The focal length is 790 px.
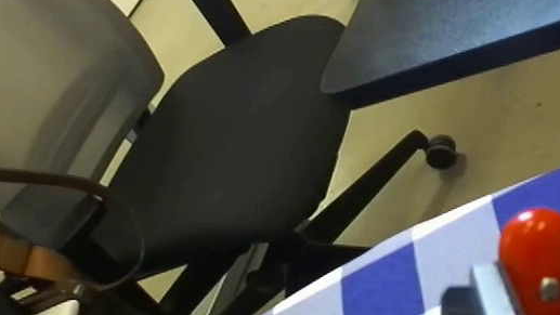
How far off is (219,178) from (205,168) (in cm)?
4.5

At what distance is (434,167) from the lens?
152.8 cm

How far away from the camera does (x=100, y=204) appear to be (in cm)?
93.5

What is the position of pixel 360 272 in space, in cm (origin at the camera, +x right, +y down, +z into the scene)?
(3.7, 5.4, 36.6)

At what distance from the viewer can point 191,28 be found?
235.9 centimetres

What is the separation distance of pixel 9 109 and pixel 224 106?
0.903 ft

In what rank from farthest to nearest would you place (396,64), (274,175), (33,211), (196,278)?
(196,278)
(274,175)
(33,211)
(396,64)

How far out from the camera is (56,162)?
3.701ft

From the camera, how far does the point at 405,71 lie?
402mm

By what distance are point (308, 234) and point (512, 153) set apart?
0.40 metres

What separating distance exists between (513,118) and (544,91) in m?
0.08

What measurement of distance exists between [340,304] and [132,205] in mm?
806

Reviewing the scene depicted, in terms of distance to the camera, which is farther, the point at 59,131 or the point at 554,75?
the point at 554,75

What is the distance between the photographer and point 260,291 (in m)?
1.34

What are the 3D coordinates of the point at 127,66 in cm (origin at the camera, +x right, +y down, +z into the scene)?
(-22.5, -13.4, 126.1)

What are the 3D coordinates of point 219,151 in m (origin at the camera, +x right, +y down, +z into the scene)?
(-0.079, -0.007, 1.097)

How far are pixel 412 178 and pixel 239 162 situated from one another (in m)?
0.59

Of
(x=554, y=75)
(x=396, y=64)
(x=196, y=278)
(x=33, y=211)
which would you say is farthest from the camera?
(x=554, y=75)

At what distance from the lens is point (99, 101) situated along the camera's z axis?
3.948ft

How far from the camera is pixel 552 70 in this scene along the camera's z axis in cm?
148.0

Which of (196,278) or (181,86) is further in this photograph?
(181,86)

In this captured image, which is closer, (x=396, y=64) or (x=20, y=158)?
(x=396, y=64)

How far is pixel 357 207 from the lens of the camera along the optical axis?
141.8 centimetres
